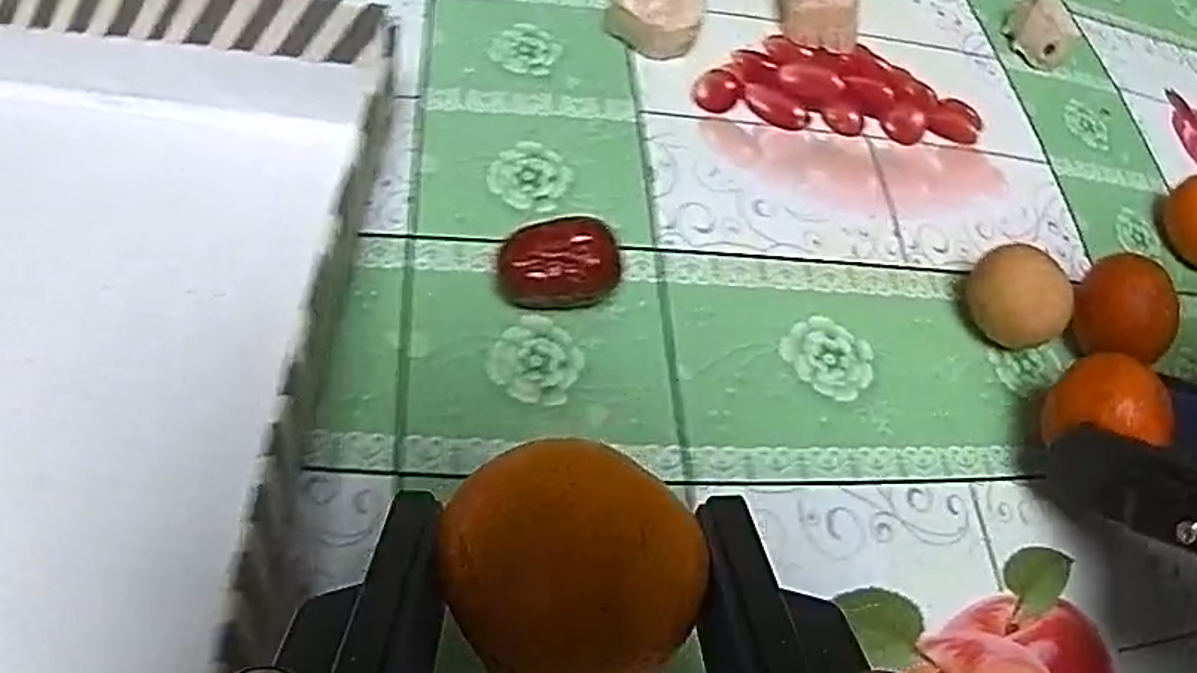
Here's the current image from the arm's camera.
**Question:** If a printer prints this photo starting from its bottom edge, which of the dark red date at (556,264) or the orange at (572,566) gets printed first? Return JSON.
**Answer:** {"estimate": "the orange"}

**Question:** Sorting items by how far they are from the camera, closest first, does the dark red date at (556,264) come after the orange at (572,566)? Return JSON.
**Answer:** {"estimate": "yes"}

